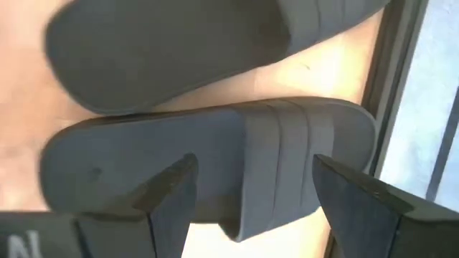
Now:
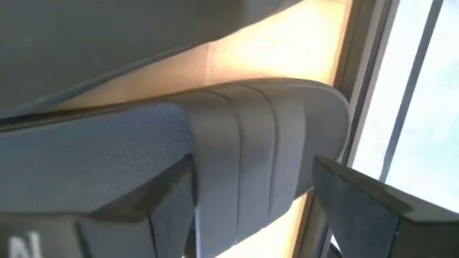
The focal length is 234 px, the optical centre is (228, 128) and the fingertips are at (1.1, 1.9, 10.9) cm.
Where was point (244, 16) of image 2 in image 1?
[286, 48]
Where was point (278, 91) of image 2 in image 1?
[312, 106]
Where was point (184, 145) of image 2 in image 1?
[239, 142]
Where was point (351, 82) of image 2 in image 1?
[376, 101]
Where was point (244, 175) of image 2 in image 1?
[281, 171]
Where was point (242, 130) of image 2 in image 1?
[283, 133]
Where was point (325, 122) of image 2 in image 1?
[352, 135]
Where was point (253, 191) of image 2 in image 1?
[290, 187]
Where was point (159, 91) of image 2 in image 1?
[219, 102]
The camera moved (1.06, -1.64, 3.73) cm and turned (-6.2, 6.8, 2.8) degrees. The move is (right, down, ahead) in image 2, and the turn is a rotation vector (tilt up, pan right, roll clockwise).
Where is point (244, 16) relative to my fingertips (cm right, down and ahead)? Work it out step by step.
Same point in image 1: (286, 48)
Lens distortion: small, but the parallax is too slight for a reliable depth
Depth by eye ≈ 13.4 cm
Right of the camera = (x - centre x) × depth / focal length = (244 - 228) × 13.4 / 234 = 0.9 cm
Down from the camera = (y - centre y) × depth / focal length = (16 - 128) × 13.4 / 234 = -6.4 cm
Offset = (right, down, depth) - fingertips = (0.9, -6.4, 13.4) - (1.1, 1.9, 10.9) = (-0.2, -8.3, 2.5) cm
Would the fingertips close on that exact spot? no
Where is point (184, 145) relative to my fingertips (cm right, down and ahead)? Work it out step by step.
Same point in image 1: (239, 142)
Lens distortion: small
Without the rotation = (239, 142) rotated by (6.2, -6.8, -2.8) degrees = (211, 117)
Shift in y = 117 - 145 = -28 px
Pixels from centre = 117 - 128 = -11 px
Depth = (focal length × move down - pixels from centre × move ahead) / shift = (234 × (-1.64) - (-11) × 3.73) / (-28) = (-383.76 - (-41.03)) / (-28) = -342.73 / (-28) = 12.2 cm
Right of the camera = (x - centre x) × depth / focal length = (184 - 228) × 12.2 / 234 = -2.3 cm
Down from the camera = (y - centre y) × depth / focal length = (145 - 128) × 12.2 / 234 = 0.9 cm
Offset = (right, down, depth) - fingertips = (-2.3, 0.9, 12.2) - (1.1, 1.9, 10.9) = (-3.4, -1.0, 1.3) cm
Would the fingertips close on that exact spot? no
